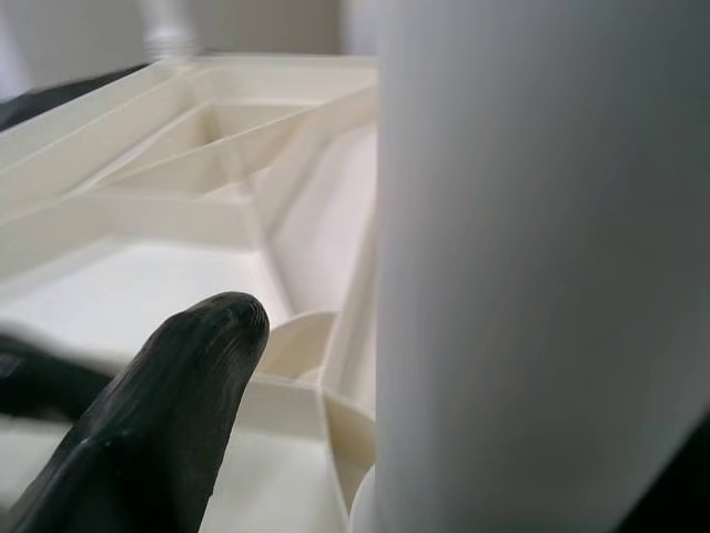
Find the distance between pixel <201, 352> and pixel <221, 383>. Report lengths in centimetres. roughly 0.6 centimetres
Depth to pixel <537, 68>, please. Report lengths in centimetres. About 4.5 centimetres.
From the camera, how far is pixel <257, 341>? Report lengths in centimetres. About 8.8 centimetres from the camera.
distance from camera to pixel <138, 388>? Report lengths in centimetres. The camera is 6.3 centimetres from pixel <138, 388>.
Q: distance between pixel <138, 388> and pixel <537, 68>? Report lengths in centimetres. Close to 6.5 centimetres.
